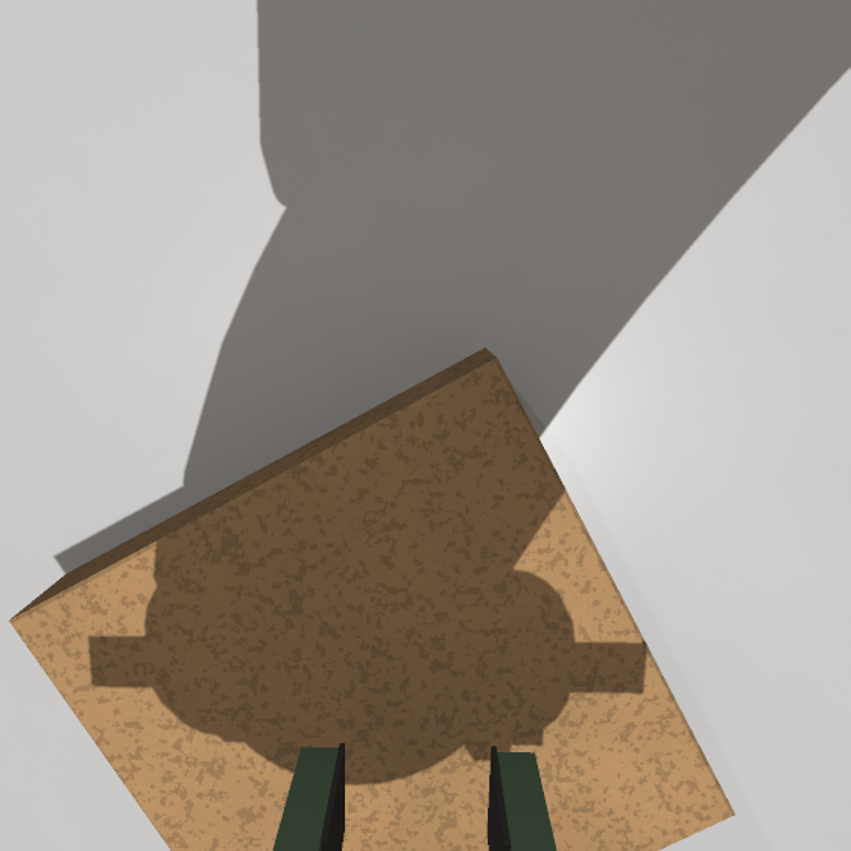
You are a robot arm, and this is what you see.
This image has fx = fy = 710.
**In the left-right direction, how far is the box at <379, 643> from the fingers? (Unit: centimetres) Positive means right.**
-0.8

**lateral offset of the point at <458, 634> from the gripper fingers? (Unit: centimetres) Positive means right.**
0.8

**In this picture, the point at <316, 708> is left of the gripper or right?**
left

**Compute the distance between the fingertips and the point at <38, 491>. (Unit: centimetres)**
11.0

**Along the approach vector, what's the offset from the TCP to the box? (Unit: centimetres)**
1.8

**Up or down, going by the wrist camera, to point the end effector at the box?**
up

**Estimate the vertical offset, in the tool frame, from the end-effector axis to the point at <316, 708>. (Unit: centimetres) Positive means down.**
-0.5

